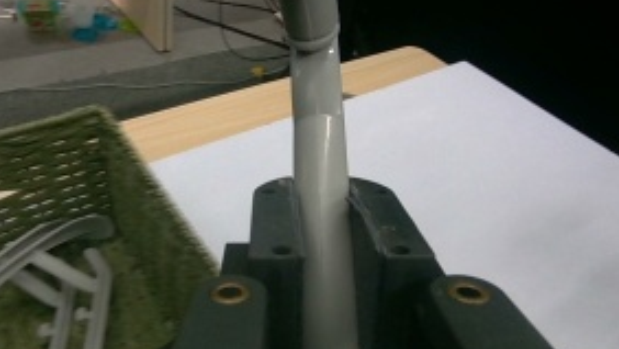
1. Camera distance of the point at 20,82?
1.547m
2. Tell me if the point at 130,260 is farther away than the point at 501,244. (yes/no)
No
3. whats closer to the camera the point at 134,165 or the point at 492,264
The point at 134,165
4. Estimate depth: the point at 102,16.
1.911m
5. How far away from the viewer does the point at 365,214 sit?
0.094m
